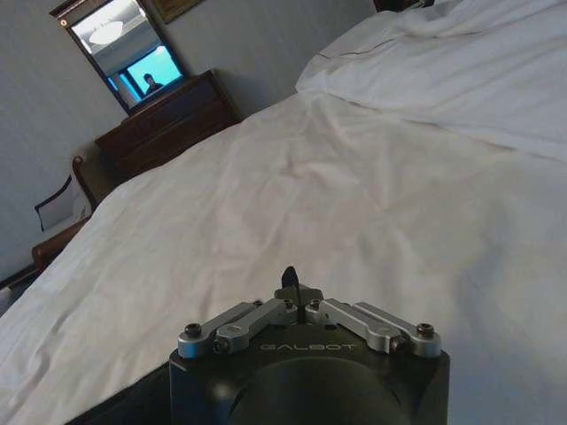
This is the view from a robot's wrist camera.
The additional distance from the camera to point (509,65), beyond point (539,194), is 94 millimeters.
Point (305,258) lies at roughly 423 millimeters from the camera.
From the camera's viewpoint, the closer of point (66,217) and point (532,295) is point (532,295).
